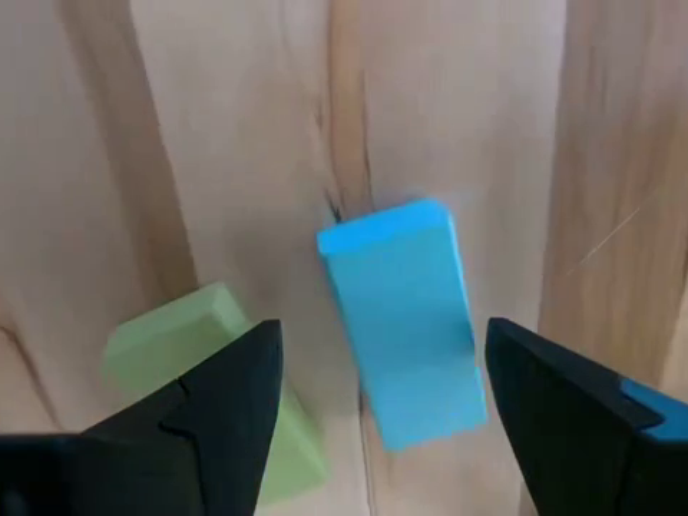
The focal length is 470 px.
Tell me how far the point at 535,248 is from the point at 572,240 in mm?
10

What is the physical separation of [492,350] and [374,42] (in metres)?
0.07

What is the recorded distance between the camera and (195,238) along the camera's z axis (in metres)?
0.11

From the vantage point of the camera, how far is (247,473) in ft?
0.27

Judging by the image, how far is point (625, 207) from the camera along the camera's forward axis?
121 mm

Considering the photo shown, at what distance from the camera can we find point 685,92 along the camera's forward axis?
110 millimetres

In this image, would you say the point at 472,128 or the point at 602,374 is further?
the point at 472,128

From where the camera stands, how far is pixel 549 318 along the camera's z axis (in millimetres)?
133

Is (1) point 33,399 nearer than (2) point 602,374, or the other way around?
(2) point 602,374

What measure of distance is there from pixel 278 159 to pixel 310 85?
18 mm

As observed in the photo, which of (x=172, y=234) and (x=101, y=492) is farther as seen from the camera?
(x=172, y=234)

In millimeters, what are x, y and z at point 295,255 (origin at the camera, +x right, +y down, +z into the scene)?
(-12, -1, 116)

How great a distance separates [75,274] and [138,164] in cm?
3.3

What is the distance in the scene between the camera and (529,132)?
0.11 m

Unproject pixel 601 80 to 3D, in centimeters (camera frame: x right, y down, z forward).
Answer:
(6.0, -4.1, 10.7)

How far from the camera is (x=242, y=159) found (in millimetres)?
105

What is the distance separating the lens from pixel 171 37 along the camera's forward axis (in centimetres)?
9.4
